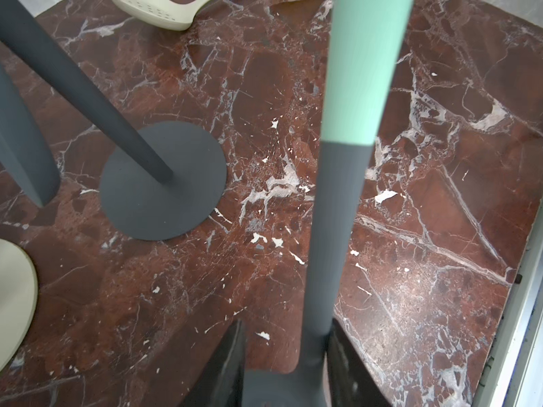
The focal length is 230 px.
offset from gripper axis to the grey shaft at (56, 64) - 13.0 cm left, then 9.5 cm up
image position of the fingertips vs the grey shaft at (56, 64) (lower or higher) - lower
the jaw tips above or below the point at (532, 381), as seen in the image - above
